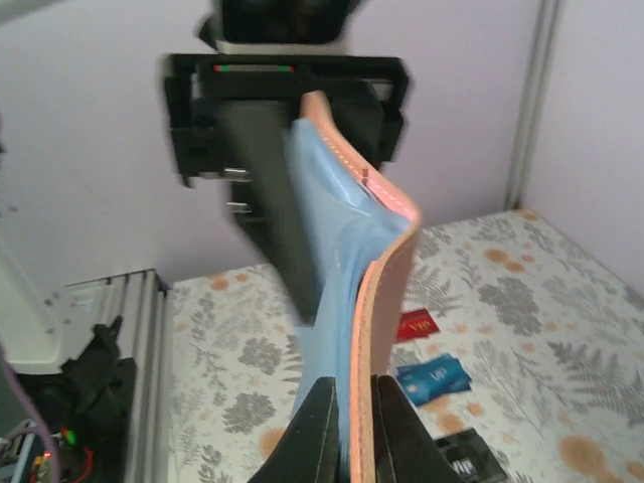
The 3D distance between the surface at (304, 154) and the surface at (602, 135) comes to 70 cm.
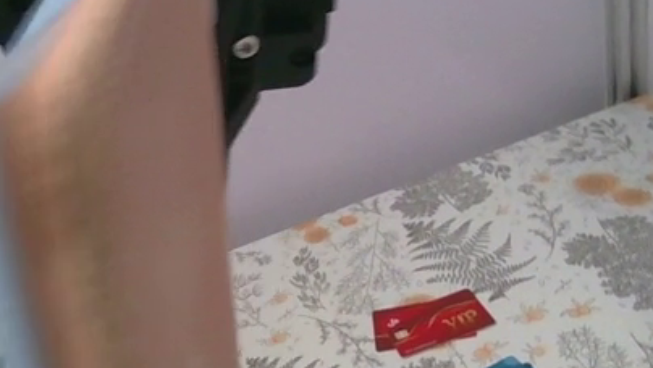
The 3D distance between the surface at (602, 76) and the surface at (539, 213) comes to 25 cm.
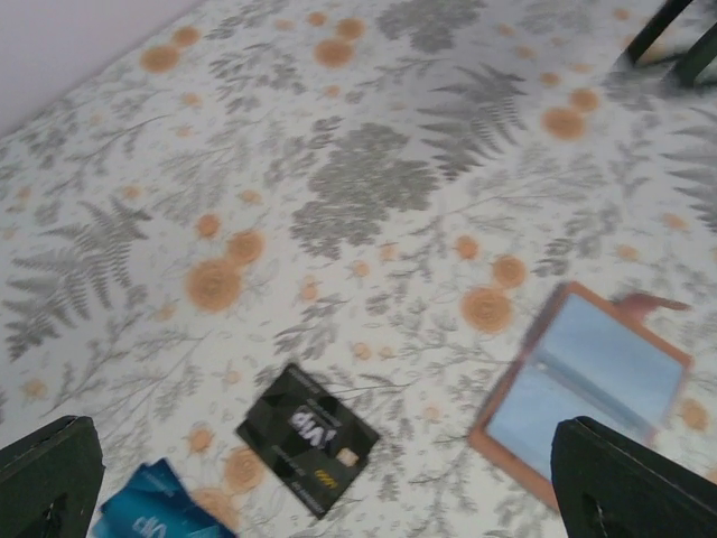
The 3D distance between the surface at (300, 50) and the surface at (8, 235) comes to 33 cm.
